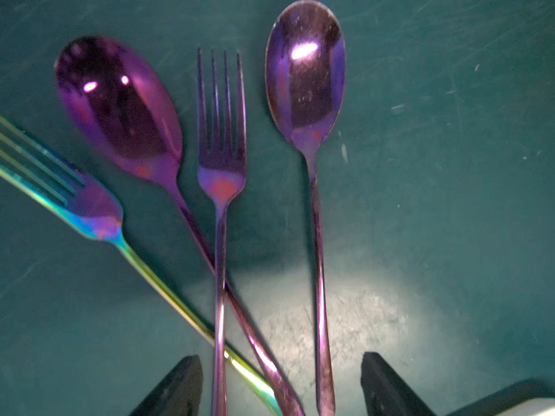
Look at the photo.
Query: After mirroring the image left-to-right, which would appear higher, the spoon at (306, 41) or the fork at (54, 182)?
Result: The spoon
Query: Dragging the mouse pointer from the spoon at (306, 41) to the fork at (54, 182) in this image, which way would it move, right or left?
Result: Left
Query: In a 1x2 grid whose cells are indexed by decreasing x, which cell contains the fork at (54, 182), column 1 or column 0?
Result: Column 1
